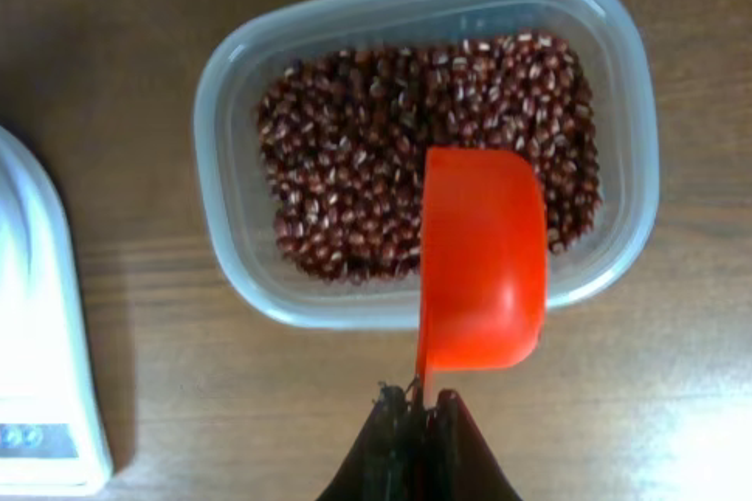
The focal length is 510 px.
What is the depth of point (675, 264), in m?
0.233
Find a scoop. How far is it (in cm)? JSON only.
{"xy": [482, 306], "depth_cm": 10.6}
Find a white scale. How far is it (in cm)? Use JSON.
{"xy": [20, 438], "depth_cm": 28.0}
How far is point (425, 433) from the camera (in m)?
0.078
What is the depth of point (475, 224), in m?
0.108
